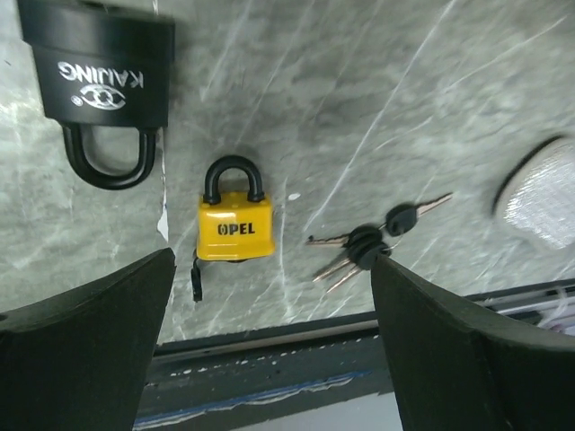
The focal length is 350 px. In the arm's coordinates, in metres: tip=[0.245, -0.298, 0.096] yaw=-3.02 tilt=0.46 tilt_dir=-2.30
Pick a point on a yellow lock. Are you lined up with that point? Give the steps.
Yellow lock: pixel (234, 219)
Going straight down, the gripper lands at: (229, 172)
Error right in the image ≈ -0.004 m
Error up in the image ≈ -0.019 m
Image right, in the arm's axes = (cos(yaw), sin(yaw)) = (cos(-3.02), sin(-3.02)) = (-0.993, -0.121)
Image up, in the arm's axes = (-sin(yaw), cos(yaw)) = (0.121, -0.993)
Move = error right * image right + error up * image up = -0.004 * (-0.993, -0.121) + (-0.019) * (0.121, -0.993) = (0.002, 0.019) m
Goal = tip + move = (0.245, -0.298) + (0.002, 0.019) = (0.247, -0.279) m
Length of the move = sqrt(0.002^2 + 0.019^2) = 0.019 m
Lined up (within 0.02 m)? 0.019 < 0.02, so yes
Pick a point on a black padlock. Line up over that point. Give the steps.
Black padlock: pixel (102, 57)
Going straight down, the gripper lands at: (229, 172)
Error right in the image ≈ -0.053 m
Error up in the image ≈ 0.073 m
Image right, in the arm's axes = (cos(yaw), sin(yaw)) = (cos(-3.02), sin(-3.02)) = (-0.993, -0.121)
Image up, in the arm's axes = (-sin(yaw), cos(yaw)) = (0.121, -0.993)
Move = error right * image right + error up * image up = -0.053 * (-0.993, -0.121) + 0.073 * (0.121, -0.993) = (0.061, -0.066) m
Goal = tip + move = (0.245, -0.298) + (0.061, -0.066) = (0.306, -0.364) m
Length of the move = sqrt(0.061^2 + (-0.066)^2) = 0.090 m
Already lined up (within 0.02 m)? 0.090 >= 0.02, so no
